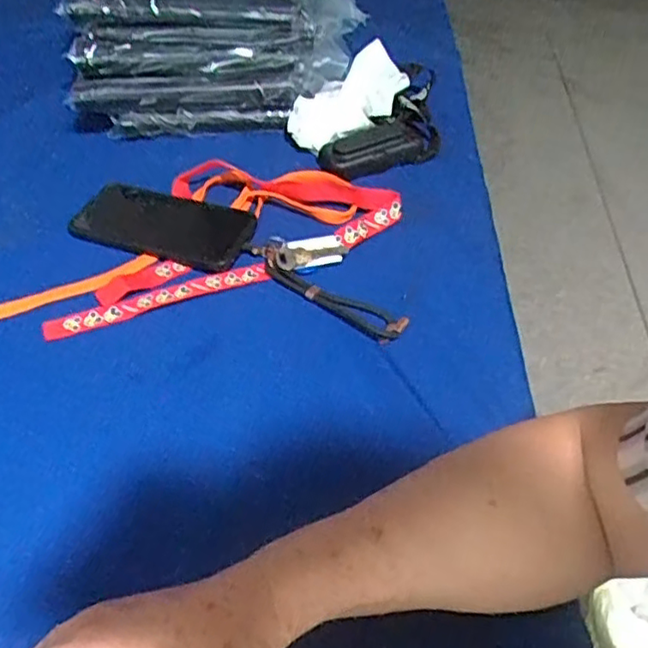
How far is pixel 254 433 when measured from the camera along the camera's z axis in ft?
1.534

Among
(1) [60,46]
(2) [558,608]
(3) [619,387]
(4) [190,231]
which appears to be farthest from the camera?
(3) [619,387]

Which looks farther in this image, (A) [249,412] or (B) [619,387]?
(B) [619,387]

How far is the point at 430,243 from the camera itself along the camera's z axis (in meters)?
0.619

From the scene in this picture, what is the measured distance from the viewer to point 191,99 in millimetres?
716

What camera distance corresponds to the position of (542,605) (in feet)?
1.232

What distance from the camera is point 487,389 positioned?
0.505 meters

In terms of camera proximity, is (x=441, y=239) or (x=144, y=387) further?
(x=441, y=239)

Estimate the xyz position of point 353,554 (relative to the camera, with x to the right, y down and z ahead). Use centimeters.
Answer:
(1.5, 11.6, 32.4)

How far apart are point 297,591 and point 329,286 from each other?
0.298 meters

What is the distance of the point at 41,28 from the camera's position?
669 mm

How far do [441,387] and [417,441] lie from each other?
0.169 feet

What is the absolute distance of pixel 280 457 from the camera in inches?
17.97

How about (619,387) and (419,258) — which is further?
(619,387)

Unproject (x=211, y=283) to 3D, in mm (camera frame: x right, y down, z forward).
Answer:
(-99, -36, 563)

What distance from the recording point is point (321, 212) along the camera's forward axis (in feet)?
2.081

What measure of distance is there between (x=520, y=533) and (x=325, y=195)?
0.389 m

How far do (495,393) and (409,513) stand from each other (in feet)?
0.632

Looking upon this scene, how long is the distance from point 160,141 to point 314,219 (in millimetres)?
219

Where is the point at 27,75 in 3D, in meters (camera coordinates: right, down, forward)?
(-0.321, -0.269, 0.696)

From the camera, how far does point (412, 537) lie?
336 mm

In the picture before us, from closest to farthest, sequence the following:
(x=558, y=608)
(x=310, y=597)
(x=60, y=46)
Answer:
(x=310, y=597) < (x=558, y=608) < (x=60, y=46)

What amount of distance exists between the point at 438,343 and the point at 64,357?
0.299 meters
